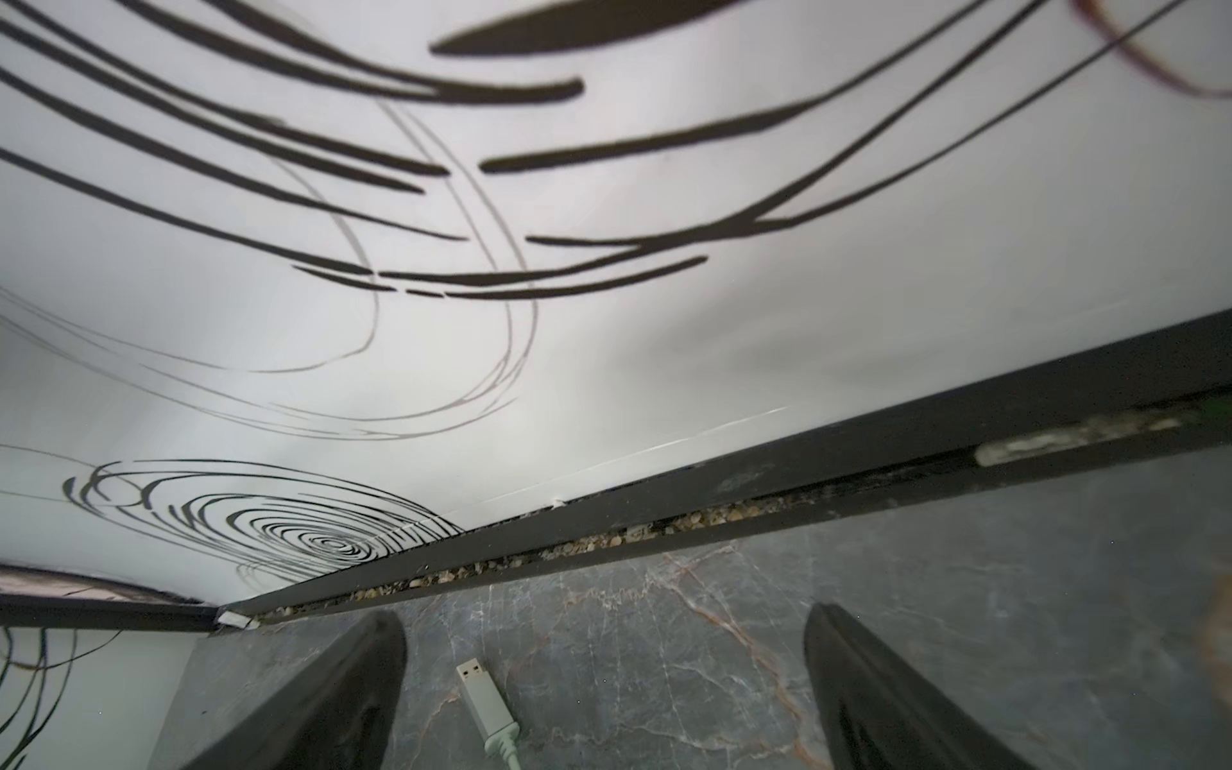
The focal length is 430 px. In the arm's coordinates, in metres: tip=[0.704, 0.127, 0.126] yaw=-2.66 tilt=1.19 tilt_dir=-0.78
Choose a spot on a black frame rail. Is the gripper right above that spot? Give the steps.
Black frame rail: pixel (733, 493)
Spot straight below the gripper: (764, 660)
Gap right in the picture ≈ -0.003 m
Gap up in the picture ≈ 0.065 m
Picture right, in the arm's axes = (cos(yaw), sin(yaw)) = (cos(-2.66), sin(-2.66)) = (-0.886, -0.463)
Picture up, in the arm's axes = (-sin(yaw), cos(yaw)) = (0.463, -0.886)
Move = gap right × picture right + gap up × picture up = -0.003 × (-0.886, -0.463) + 0.065 × (0.463, -0.886) = (0.033, -0.056) m
Goal = tip + move = (0.704, 0.127) + (0.033, -0.056) = (0.737, 0.071) m
Length of the move = √(0.033² + (-0.056)²) = 0.065 m
Lined up (within 0.02 m)? 0.065 ≥ 0.02, so no
